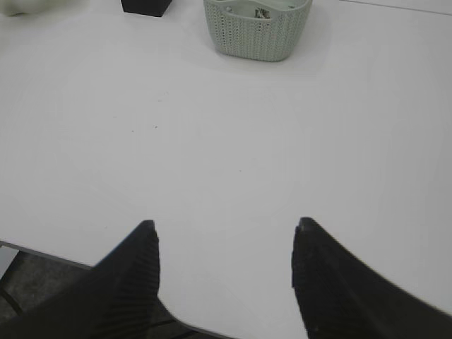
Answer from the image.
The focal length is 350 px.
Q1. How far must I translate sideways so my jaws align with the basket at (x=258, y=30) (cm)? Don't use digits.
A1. Right five centimetres

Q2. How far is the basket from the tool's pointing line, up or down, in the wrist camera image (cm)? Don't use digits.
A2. Up three centimetres

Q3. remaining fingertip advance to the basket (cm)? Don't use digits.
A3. Forty-one centimetres

